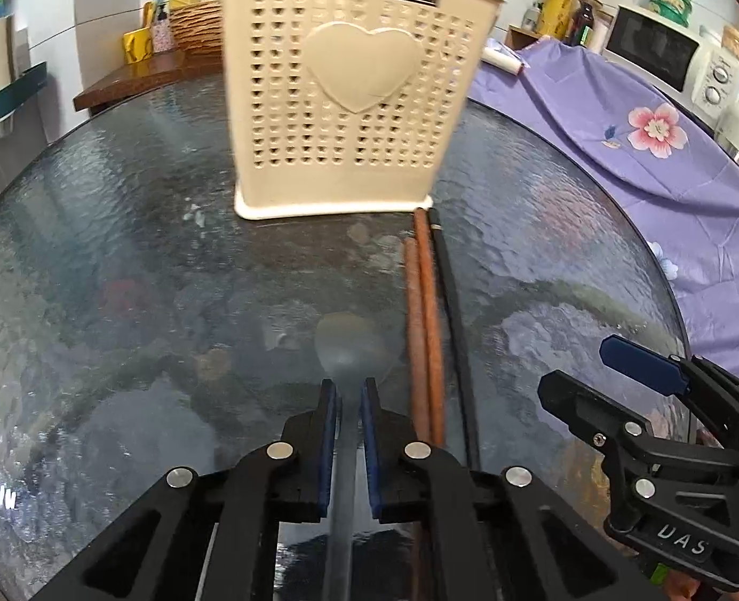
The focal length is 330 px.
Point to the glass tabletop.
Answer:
(110,264)

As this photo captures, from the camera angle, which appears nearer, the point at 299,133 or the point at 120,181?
the point at 299,133

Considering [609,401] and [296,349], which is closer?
[609,401]

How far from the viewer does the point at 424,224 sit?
205mm

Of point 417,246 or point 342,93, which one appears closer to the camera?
point 342,93

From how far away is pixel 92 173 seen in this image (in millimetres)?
210

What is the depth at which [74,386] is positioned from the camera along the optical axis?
0.349 ft

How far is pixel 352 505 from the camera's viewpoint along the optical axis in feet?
0.353

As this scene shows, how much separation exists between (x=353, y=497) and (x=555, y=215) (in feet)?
0.947

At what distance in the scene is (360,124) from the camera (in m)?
0.159

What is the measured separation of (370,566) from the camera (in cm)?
9.3

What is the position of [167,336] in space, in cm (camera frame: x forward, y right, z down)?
(13.5, -9.7, 1.7)

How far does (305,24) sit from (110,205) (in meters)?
0.195

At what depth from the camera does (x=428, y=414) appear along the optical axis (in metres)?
0.130

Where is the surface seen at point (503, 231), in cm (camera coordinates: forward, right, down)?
(23.1, 10.2, -5.2)

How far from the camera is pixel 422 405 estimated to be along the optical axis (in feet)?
0.431

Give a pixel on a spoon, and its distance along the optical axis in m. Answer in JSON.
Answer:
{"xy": [349, 345], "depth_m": 0.151}

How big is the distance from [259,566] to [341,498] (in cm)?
7.2

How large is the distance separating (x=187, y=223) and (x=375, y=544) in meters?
0.205
